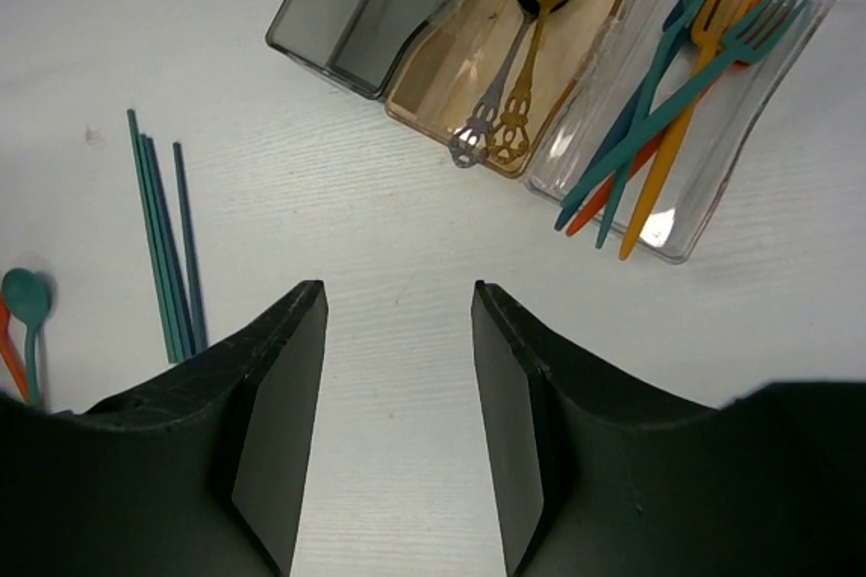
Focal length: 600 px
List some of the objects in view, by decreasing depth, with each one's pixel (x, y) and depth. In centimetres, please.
- teal spoon: [24, 293], 44.3 cm
- green chopstick: [144, 179], 42.9 cm
- green chopstick: [167, 302], 41.4 cm
- green chopstick: [182, 330], 40.8 cm

